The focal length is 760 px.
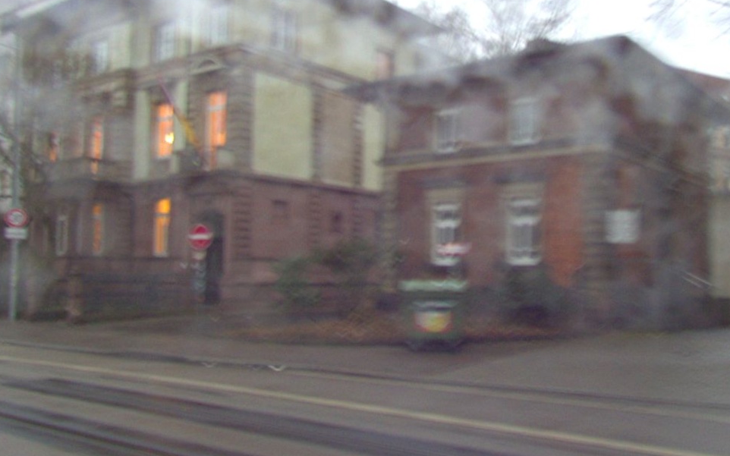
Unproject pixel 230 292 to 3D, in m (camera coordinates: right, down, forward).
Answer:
(-4.72, 2.21, 27.03)

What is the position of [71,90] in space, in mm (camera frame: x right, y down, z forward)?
(-10947, -4994, 29367)

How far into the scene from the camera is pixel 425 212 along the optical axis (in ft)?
75.1

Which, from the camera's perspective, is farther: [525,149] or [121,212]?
[121,212]

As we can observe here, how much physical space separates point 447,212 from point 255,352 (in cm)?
876

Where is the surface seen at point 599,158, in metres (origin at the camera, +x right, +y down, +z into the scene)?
(6.07, -1.75, 19.30)

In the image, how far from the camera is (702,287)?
25342mm

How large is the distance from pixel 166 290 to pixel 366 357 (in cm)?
1701

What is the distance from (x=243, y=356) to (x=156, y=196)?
16911 mm

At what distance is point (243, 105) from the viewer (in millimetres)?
27676

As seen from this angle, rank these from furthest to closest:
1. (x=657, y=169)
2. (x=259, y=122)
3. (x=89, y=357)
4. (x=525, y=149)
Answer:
(x=259, y=122) > (x=657, y=169) > (x=525, y=149) > (x=89, y=357)

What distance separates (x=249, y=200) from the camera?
27.7 m

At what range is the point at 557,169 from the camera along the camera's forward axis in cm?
2009

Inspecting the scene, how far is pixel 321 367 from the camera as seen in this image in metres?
13.5

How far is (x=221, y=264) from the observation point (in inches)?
1109

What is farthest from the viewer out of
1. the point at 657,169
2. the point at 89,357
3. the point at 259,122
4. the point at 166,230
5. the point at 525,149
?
the point at 166,230

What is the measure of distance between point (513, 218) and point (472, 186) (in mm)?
1587

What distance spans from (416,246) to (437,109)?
4.11m

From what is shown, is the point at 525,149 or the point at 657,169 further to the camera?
the point at 657,169

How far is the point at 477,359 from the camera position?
14.4 meters

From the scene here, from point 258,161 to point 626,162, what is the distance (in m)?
13.5

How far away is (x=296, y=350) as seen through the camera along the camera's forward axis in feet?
53.3

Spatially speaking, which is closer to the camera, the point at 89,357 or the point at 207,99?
the point at 89,357
